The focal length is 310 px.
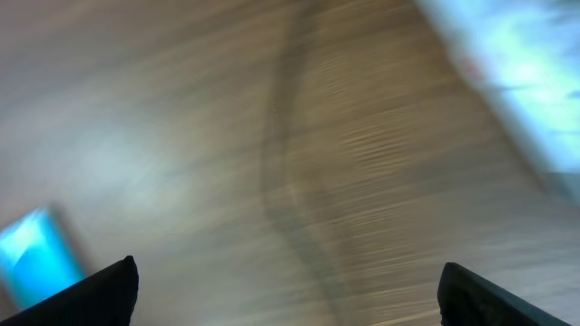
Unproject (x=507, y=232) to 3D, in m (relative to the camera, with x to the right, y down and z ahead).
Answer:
(0.167, 0.054, 0.240)

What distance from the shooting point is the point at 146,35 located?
0.843 ft

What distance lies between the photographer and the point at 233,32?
0.249 m

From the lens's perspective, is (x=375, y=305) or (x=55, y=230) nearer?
(x=375, y=305)

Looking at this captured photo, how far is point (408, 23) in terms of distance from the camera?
23.4 cm

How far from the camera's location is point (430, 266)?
0.815ft

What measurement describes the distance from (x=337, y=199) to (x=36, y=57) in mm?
288

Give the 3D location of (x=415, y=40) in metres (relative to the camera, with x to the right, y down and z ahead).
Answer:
(0.094, -0.092, 0.234)

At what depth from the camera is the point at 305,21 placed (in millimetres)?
242

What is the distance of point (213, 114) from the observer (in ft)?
0.842

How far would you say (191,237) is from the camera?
269 mm

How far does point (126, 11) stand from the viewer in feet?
0.843

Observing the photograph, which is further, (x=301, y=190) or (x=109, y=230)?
(x=109, y=230)

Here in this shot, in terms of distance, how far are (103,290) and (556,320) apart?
0.330 feet

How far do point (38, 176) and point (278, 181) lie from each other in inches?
8.68

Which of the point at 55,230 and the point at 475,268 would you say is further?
the point at 55,230

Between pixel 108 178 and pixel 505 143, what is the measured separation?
1.065 ft

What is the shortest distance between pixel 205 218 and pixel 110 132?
11.1cm

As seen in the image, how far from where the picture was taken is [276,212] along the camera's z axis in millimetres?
258

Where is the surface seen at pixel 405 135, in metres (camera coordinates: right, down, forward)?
(0.089, -0.021, 0.241)

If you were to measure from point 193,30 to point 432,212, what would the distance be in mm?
240
